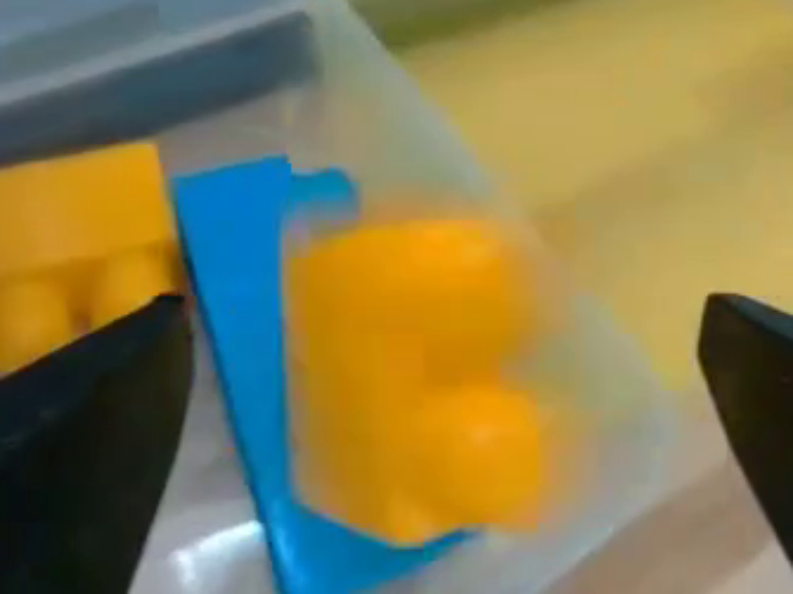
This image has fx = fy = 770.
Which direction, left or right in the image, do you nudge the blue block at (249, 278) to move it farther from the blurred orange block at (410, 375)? left
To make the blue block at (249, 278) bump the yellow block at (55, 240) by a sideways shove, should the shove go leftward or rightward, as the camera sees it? leftward
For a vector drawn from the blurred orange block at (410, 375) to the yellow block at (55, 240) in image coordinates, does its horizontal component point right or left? left
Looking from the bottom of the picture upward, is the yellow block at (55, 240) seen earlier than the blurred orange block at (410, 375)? no
